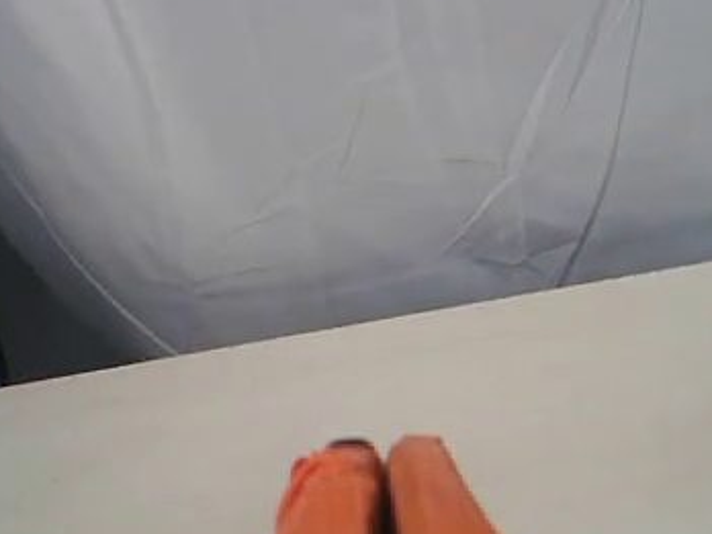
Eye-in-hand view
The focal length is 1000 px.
Would you say the point at <240, 354> lies more than 30 cm from where the camera is?
yes
Verify: the point at <27, 496> has smaller depth from the camera than the point at <1, 361>.
yes
Straight-line distance, the point at <297, 404> to the point at <402, 174> (centimeters)? Round it.
19 cm
Find the distance between the point at <240, 354> and the point at <27, 496>. Measure in centimeters. Round it.
17 cm
Is the point at <297, 404> more than 30 cm from where the picture was taken?
yes
What distance separates the point at <592, 424> from the camera (centimeters)? Round it.
57 cm
